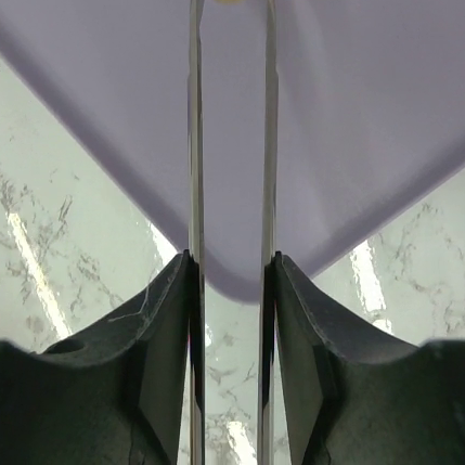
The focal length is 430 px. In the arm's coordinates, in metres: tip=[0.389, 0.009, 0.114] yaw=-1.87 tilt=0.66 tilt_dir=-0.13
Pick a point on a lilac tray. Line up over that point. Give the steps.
Lilac tray: at (421, 50)
Where the gripper would land: (256, 205)
Offset right in the image ~ 0.084 m
Offset up in the image ~ 0.083 m
Image right, in the arm's axes = (cos(yaw), sin(yaw)) = (cos(-1.87), sin(-1.87)) = (-0.295, -0.956)
Image up, in the arm's axes = (-sin(yaw), cos(yaw)) = (0.956, -0.295)
Move = offset right * image right + offset up * image up = 0.084 * (-0.295, -0.956) + 0.083 * (0.956, -0.295) = (0.055, -0.105) m
Goal = tip + move = (0.389, 0.009) + (0.055, -0.105) = (0.444, -0.096) m
Length of the move = sqrt(0.055**2 + (-0.105)**2) = 0.119 m
Lined up already (within 0.02 m)? 0.119 >= 0.02, so no
